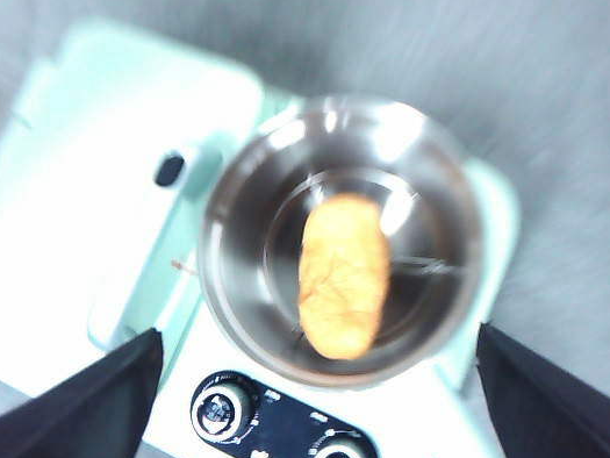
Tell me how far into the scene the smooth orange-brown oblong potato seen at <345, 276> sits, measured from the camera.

Approximately 27.7cm

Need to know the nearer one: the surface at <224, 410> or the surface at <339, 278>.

The surface at <339, 278>

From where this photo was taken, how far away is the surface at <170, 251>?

Approximately 34.2cm

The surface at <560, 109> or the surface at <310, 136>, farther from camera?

The surface at <560, 109>

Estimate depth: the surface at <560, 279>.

Approximately 38.5cm

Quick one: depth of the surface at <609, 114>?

Approximately 39.7cm

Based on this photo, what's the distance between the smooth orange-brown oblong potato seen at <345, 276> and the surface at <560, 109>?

Approximately 24.9cm

